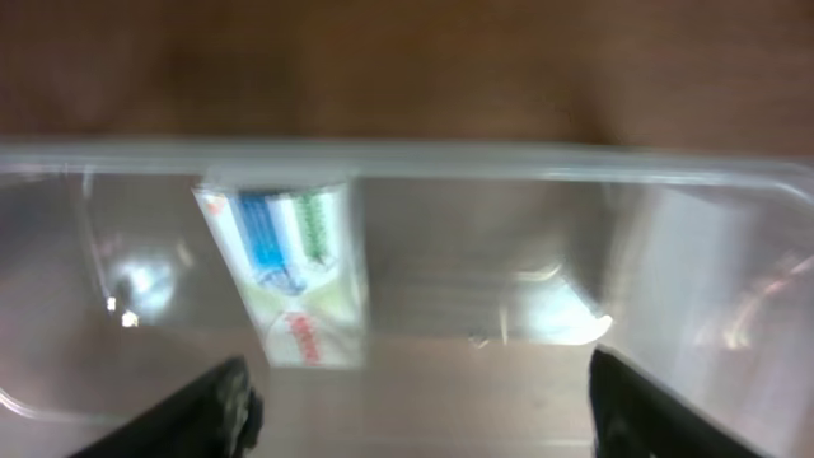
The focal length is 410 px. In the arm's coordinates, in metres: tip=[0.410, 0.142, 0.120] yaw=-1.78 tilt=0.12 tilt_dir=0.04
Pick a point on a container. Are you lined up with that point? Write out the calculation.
Container: pixel (543, 249)
Where the gripper would land: (411, 221)
Offset right in the picture ≈ 0.070 m
Offset up in the picture ≈ -0.015 m
Picture right, in the arm's axes = (cos(yaw), sin(yaw)) = (cos(-1.78), sin(-1.78)) = (-0.208, -0.978)
Picture up, in the arm's axes = (-sin(yaw), cos(yaw)) = (0.978, -0.208)
Move = offset right × picture right + offset up × picture up = 0.070 × (-0.208, -0.978) + (-0.015) × (0.978, -0.208) = (-0.029, -0.065) m
New position = tip + move = (0.410, 0.142) + (-0.029, -0.065) = (0.381, 0.077) m
Distance to move = √((-0.029)² + (-0.065)²) = 0.071 m
Lined up (within 0.02 m)? 0.071 ≥ 0.02, so no
